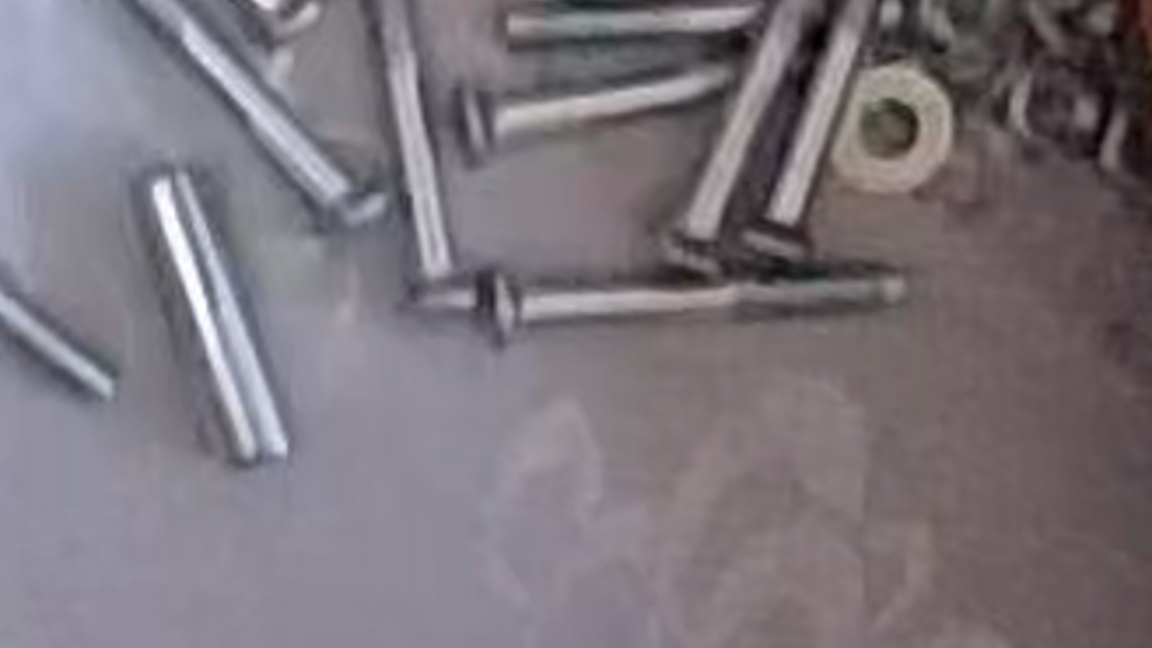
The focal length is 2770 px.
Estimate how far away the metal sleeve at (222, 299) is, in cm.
35.5
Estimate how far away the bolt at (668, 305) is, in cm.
35.9
